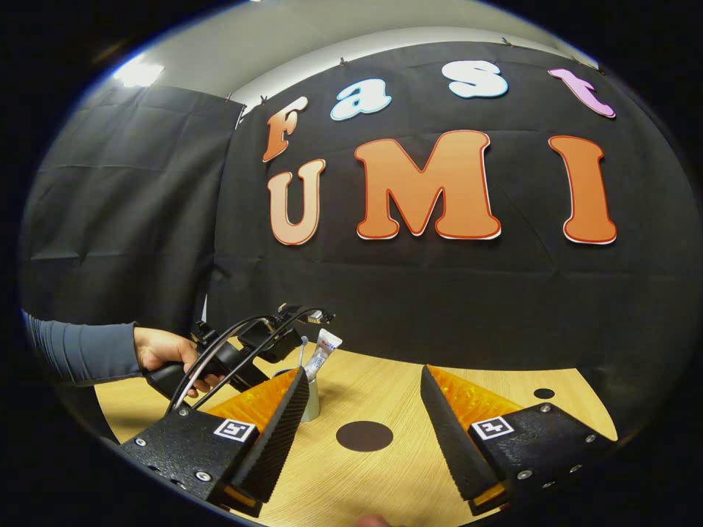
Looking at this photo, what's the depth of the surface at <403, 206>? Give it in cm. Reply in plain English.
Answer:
The range from the camera to the surface at <403, 206> is 53.9 cm.
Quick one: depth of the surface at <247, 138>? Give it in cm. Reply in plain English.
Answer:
Looking through the camera, the surface at <247, 138> is about 89.6 cm away.
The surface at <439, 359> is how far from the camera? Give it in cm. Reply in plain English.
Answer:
The surface at <439, 359> has a depth from the camera of 53.0 cm.
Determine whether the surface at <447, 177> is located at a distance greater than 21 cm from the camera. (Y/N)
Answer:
Y.
